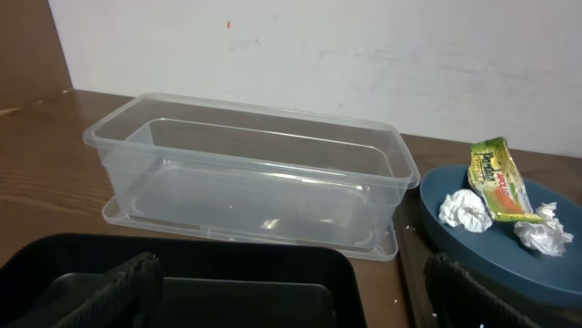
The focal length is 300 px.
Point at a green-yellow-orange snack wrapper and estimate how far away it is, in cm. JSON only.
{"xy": [496, 181], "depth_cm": 37.9}
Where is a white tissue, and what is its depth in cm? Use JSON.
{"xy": [464, 210], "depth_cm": 35.4}
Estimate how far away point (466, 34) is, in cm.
50.6
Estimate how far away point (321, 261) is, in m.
0.268
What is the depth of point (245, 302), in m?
0.255
